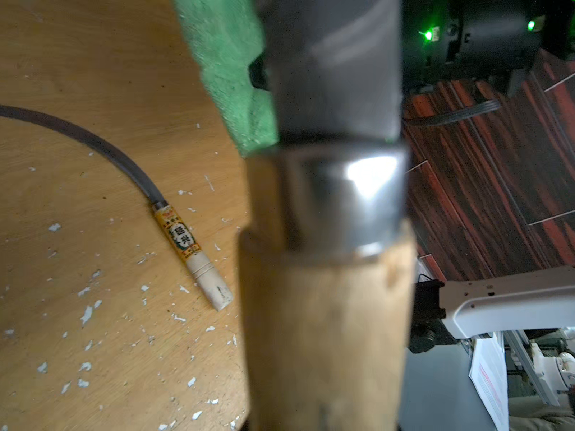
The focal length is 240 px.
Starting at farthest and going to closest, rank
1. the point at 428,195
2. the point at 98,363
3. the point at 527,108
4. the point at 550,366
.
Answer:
the point at 550,366, the point at 428,195, the point at 527,108, the point at 98,363

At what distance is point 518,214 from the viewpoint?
18.72 inches

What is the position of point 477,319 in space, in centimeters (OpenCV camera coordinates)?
(24.0, 12.2, 27.7)

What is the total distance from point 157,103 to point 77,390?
0.31m

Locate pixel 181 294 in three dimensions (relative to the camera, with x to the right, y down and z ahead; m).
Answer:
(-0.117, 0.084, 0.287)

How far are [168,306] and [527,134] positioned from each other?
0.66 metres

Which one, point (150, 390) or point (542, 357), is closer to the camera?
point (150, 390)

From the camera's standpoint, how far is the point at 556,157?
0.41 meters

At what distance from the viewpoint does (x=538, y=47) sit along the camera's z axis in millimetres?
146

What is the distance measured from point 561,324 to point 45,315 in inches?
19.89

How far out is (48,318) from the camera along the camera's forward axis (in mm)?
226

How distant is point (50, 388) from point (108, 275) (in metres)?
0.09

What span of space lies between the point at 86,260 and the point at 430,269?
0.72 m

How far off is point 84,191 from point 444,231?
688 millimetres

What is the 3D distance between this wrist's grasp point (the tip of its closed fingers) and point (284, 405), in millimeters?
39

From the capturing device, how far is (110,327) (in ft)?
0.80

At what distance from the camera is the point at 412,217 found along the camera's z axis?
61.7 centimetres

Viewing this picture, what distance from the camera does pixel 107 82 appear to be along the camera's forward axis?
32.7 centimetres

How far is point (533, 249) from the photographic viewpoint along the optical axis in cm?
48.0

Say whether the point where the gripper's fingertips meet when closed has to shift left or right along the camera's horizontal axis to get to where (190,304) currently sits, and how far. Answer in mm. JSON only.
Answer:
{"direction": "left", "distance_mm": 119}

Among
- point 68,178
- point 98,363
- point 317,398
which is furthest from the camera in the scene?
point 68,178

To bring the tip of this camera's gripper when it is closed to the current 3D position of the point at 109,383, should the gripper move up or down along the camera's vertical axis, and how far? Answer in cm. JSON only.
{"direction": "down", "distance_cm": 8.6}

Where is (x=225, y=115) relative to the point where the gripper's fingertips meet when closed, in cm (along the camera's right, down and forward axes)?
(-5.8, -12.5, 10.3)

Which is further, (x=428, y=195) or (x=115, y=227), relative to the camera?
(x=428, y=195)

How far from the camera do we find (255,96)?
0.20 metres

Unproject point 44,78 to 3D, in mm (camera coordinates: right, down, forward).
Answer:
(-254, -136, 290)

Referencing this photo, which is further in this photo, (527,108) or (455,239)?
(455,239)
